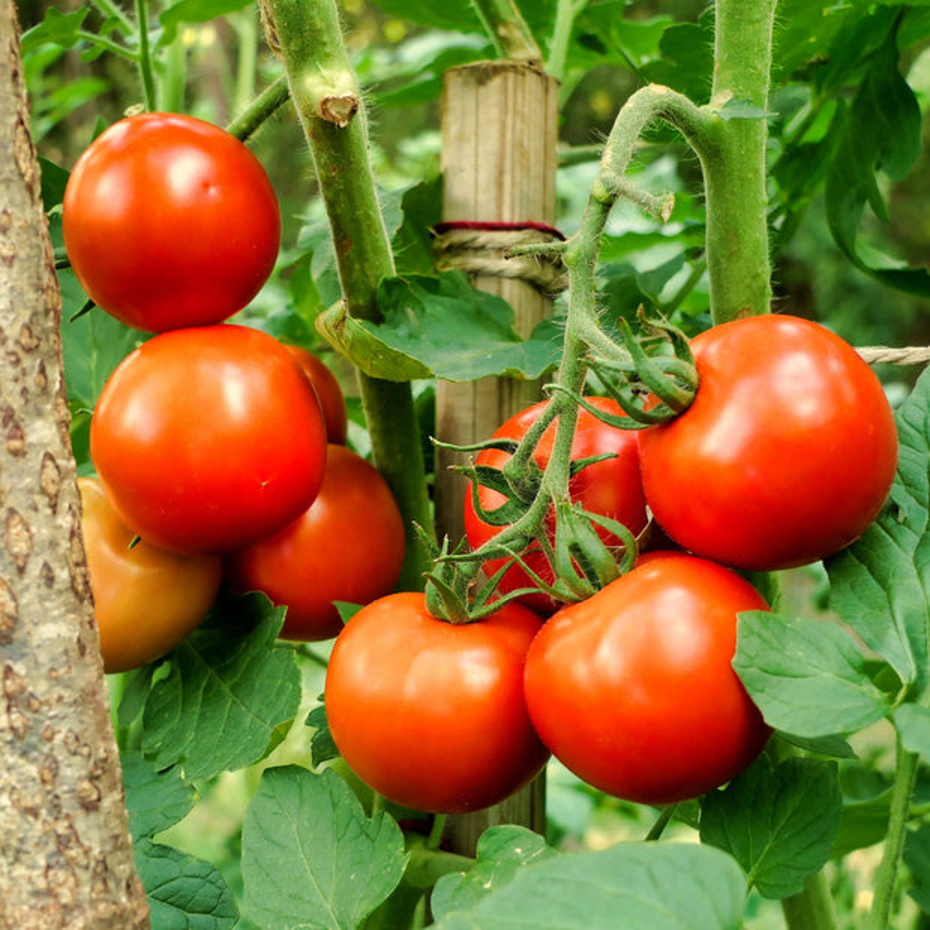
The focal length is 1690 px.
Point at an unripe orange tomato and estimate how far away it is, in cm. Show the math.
Position in the image: (140, 587)
Opposite edges: (83, 479), (171, 648)
Apparent size = √((171 − 83)² + (648 − 479)²) = 191 px
Actual size ≈ 6.1 cm
Depth = focal length × actual size / apparent size = 1690 × 6.1 / 191 = 54.0 cm
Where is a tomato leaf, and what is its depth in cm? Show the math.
Position in the image: (894, 557)
Opposite edges: (885, 659), (927, 371)
Apparent size = √((927 − 885)² + (659 − 371)²) = 291 px
Actual size ≈ 8.1 cm
Depth = focal length × actual size / apparent size = 1690 × 8.1 / 291 = 47.0 cm
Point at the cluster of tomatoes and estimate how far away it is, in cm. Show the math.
Position in the image: (650, 621)
Opposite edges: (389, 797), (875, 378)
Apparent size = √((875 − 389)² + (797 − 378)²) = 642 px
Actual size ≈ 17.1 cm
Depth = focal length × actual size / apparent size = 1690 × 17.1 / 642 = 45.0 cm
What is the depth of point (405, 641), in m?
0.475
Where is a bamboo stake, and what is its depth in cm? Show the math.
Position in the image: (491, 194)
Opposite edges: (467, 854), (497, 62)
Apparent size = √((497 − 467)² + (854 − 62)²) = 793 px
Actual size ≈ 28.8 cm
Depth = focal length × actual size / apparent size = 1690 × 28.8 / 793 = 61.4 cm
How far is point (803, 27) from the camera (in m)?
0.622
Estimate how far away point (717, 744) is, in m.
0.442
